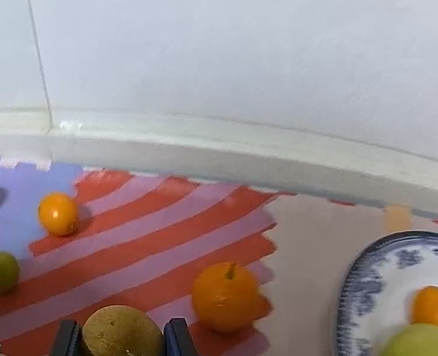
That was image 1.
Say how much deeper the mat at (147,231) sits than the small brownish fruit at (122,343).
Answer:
17.6 centimeters
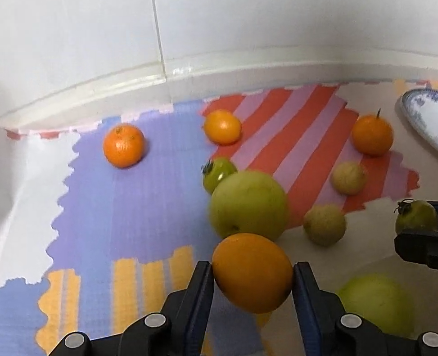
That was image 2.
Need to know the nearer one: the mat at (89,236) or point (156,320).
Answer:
Point (156,320)
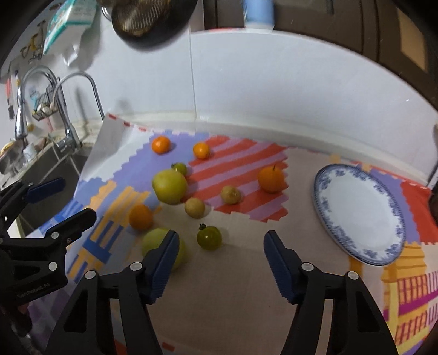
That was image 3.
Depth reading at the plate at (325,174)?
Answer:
26.1 centimeters
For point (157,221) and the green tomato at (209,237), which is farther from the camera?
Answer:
Point (157,221)
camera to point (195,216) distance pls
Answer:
21.4 centimeters
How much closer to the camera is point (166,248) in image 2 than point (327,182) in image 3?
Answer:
6.8 centimeters
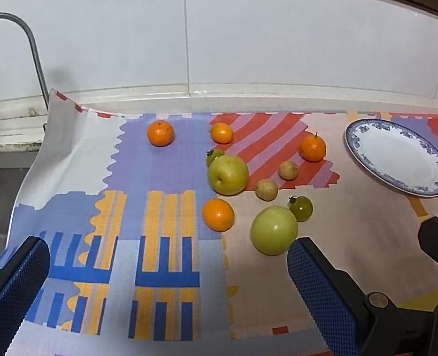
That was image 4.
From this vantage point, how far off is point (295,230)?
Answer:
28.0 centimeters
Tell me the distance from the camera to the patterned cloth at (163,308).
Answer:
23.7 centimeters
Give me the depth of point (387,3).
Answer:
40.0 centimeters
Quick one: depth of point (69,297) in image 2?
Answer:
15.8 centimeters
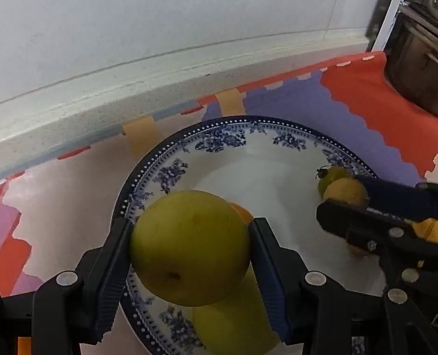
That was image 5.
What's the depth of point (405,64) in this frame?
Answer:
34.1 centimeters
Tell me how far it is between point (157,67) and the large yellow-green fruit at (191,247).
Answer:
16.3 centimeters
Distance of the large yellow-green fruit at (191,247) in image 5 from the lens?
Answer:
9.1 centimeters
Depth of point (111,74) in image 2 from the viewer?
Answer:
28.7 centimeters
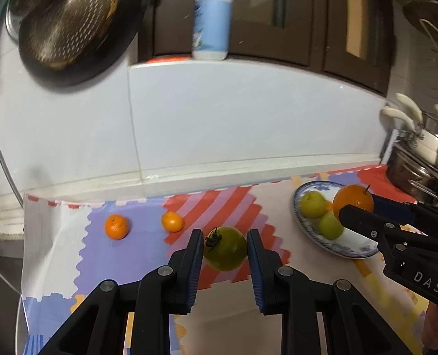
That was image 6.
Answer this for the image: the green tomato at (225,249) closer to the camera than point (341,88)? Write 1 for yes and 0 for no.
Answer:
1
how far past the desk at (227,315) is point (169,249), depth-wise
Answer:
8.0 centimeters
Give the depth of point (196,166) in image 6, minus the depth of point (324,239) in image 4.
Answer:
5.4 centimeters
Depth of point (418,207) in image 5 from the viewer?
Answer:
13.0 centimeters
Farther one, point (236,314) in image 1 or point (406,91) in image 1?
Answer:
Point (406,91) in image 1
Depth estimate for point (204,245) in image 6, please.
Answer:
10.9 centimeters
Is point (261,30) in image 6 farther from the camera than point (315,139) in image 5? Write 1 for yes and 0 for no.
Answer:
1
